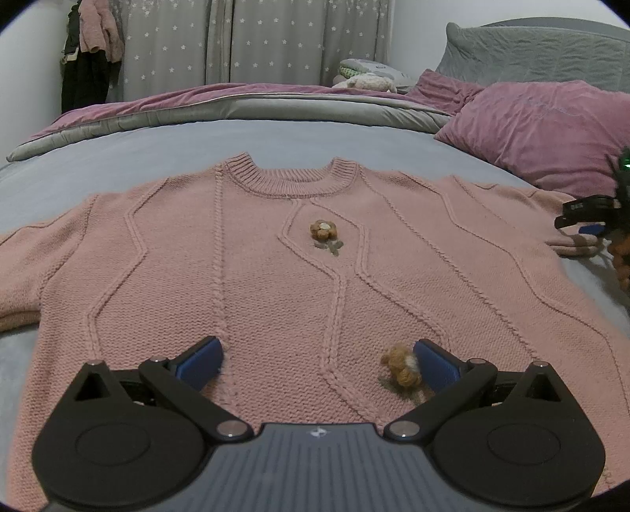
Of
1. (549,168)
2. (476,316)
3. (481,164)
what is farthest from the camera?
(481,164)

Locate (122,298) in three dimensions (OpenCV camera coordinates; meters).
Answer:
(-0.123, 0.017, 0.154)

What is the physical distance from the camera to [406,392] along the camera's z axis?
5.02 inches

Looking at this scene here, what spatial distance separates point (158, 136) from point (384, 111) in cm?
69.8

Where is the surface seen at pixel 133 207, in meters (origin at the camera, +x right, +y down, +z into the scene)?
(-0.179, -0.062, 0.239)

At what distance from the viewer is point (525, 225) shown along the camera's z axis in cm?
30.2

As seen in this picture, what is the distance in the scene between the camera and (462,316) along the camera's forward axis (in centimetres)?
17.1

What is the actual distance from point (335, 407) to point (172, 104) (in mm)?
989

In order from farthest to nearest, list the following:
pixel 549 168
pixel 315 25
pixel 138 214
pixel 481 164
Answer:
1. pixel 315 25
2. pixel 481 164
3. pixel 549 168
4. pixel 138 214

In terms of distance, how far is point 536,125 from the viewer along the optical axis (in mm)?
485

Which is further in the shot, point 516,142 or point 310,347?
point 516,142

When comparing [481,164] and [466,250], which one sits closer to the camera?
[466,250]

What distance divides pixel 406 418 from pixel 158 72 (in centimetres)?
251.1

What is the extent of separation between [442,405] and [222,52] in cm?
242.1

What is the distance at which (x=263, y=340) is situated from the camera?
148 mm

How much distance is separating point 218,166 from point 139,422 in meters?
0.303

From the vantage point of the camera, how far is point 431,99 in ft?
3.663

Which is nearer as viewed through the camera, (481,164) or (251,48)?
(481,164)

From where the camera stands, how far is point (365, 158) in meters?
0.495

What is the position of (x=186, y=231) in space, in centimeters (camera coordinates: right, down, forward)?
(-10.8, -3.3, 22.2)

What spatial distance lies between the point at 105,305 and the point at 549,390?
22.1 centimetres

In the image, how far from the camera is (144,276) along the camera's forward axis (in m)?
0.174

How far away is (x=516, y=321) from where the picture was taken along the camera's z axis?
169 mm
